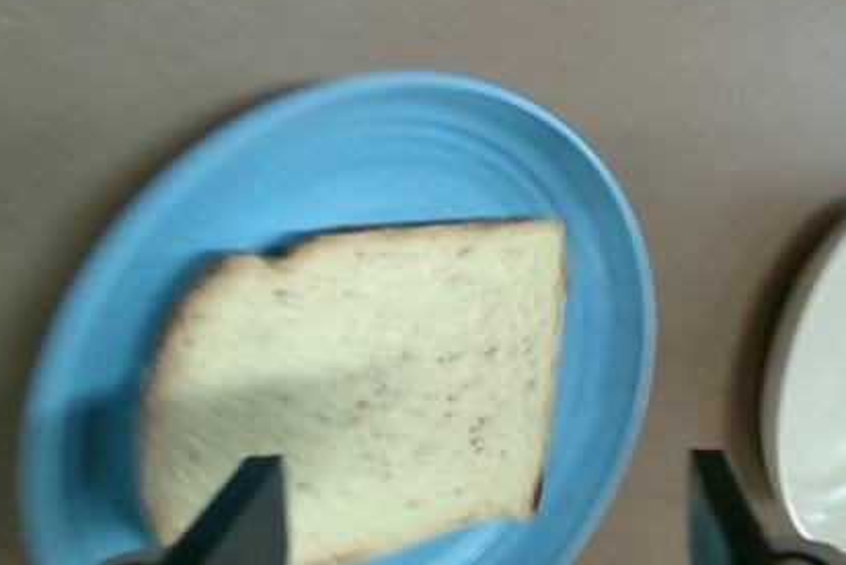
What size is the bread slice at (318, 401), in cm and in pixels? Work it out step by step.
Physical size ≈ 12.9 cm
Opposite edges: (142, 411), (552, 388)
Apparent size = √((552 − 142)² + (411 − 388)²) = 411 px
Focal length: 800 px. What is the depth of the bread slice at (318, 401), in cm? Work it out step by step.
Distance = focal length × physical size / apparent size = 800 × 12.9 / 411 = 25.1 cm
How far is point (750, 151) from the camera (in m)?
0.369
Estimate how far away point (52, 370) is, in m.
0.191
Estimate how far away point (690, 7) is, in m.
0.332
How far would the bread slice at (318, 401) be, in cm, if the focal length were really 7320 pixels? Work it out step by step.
Distance = focal length × physical size / apparent size = 7320 × 12.9 / 411 = 229.8 cm
